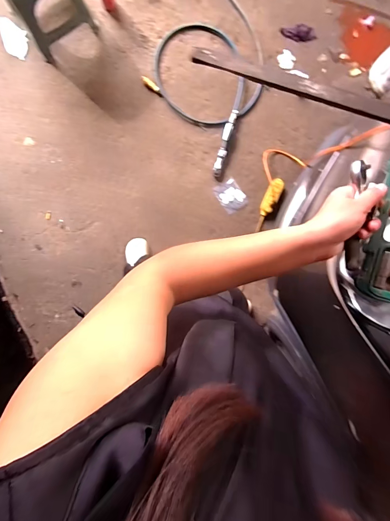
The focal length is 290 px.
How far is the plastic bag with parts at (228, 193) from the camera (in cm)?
146.8
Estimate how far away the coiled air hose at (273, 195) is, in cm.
144.5
